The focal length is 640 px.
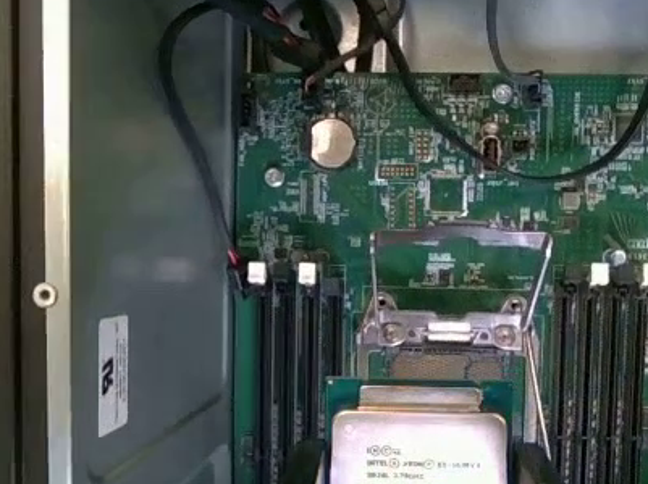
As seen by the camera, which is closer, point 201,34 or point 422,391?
point 422,391

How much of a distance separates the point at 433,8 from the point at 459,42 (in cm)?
1.9

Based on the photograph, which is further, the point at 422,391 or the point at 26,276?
the point at 422,391

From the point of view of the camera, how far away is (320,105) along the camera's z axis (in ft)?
0.895

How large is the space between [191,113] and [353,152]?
0.071 m

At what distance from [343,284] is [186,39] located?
112 mm

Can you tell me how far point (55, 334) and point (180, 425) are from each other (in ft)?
0.332

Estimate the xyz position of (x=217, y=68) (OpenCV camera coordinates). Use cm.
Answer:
(-4.1, -6.7, 25.7)

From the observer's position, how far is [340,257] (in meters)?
0.270

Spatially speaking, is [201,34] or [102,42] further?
[201,34]

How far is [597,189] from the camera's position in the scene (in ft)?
0.840

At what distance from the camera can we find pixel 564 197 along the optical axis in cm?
25.6

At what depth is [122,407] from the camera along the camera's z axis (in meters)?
0.174

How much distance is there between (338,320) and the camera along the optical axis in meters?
0.266

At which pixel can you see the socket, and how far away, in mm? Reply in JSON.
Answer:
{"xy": [454, 326], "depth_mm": 256}

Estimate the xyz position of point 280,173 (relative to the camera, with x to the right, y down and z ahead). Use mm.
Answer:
(-18, -29, 273)

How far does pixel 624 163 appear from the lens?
0.836 feet

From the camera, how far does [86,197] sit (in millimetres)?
155
